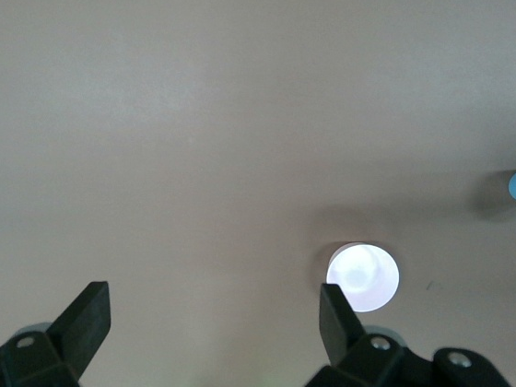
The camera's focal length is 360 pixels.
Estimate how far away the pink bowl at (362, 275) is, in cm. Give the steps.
True span ≈ 12.8 cm
Edge pixels: (339, 249), (389, 301)
Apparent span = √((389 − 339)² + (301 − 249)²) = 72 px
Depth = focal length × true span / apparent span = 360 × 12.8 / 72 = 64.0 cm
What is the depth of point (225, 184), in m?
0.630
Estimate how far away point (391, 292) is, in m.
0.618
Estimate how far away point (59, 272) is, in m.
0.672
